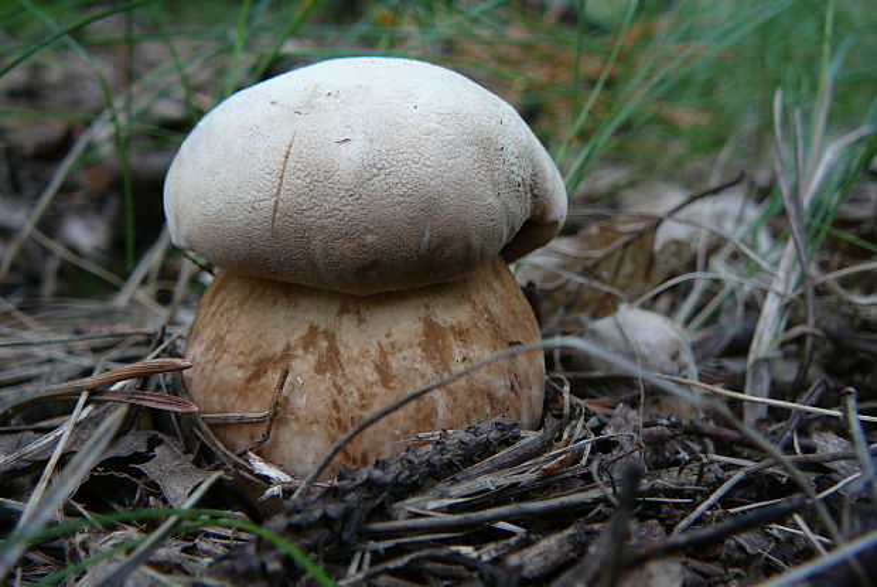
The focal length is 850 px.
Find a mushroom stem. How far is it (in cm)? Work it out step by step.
Location: (361, 362)
Edge pixels: (188, 371), (539, 354)
Size in the image = sqrt((539 - 188)**2 + (371 - 354)**2) = 351 px
True size ~ 7.3 cm
Distance = focal length * true size / size in the image = 850 * 7.3 / 351 = 17.7 cm
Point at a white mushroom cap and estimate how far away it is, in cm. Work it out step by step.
Location: (362, 177)
Edge pixels: (167, 183), (560, 177)
Size in the image = sqrt((560 - 167)**2 + (183 - 177)**2) = 393 px
True size ~ 7.5 cm
Distance = focal length * true size / size in the image = 850 * 7.5 / 393 = 16.2 cm
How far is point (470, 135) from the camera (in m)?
0.163
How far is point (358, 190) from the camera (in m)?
0.156
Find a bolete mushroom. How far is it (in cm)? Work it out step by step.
Location: (362, 253)
Edge pixels: (303, 474), (408, 61)
Size in the image = sqrt((408 - 303)**2 + (474 - 61)**2) = 426 px
True size ~ 8.5 cm
Distance = focal length * true size / size in the image = 850 * 8.5 / 426 = 17.0 cm
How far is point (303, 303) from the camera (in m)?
0.179
